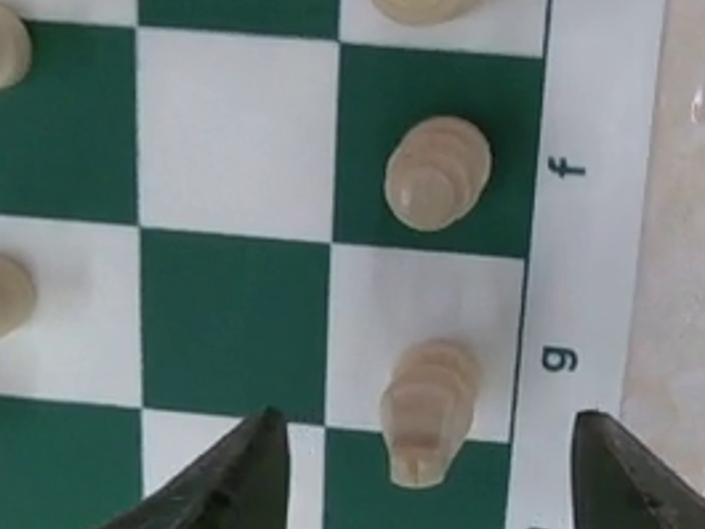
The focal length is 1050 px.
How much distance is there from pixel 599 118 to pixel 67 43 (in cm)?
9.7

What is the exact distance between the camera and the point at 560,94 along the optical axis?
18.4 cm

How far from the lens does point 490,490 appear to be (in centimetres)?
20.4

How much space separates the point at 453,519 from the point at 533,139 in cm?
7.8

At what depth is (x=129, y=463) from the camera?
0.707 ft

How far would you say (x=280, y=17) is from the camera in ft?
0.619

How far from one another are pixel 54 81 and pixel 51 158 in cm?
1.4

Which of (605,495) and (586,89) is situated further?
(586,89)

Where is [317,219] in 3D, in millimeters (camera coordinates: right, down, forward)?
(-6, -8, 197)

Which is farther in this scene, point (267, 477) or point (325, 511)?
point (325, 511)

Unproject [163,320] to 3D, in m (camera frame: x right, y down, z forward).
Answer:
(-0.036, 0.011, 0.207)

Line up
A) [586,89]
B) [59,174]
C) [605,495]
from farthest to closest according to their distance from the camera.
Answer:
[59,174] → [586,89] → [605,495]

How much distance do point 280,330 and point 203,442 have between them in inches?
1.15

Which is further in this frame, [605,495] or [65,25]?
[65,25]

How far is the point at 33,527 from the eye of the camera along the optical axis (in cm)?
22.3

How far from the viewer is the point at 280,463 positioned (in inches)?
5.43

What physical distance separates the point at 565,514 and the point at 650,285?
49mm

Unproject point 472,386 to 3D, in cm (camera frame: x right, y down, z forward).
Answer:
(2.2, 2.2, 18.8)

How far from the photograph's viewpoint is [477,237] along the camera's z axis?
7.58 inches

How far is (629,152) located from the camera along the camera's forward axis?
184 millimetres

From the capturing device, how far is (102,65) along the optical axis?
19.6cm

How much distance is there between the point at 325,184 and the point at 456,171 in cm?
4.4

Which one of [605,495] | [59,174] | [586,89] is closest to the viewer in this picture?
[605,495]
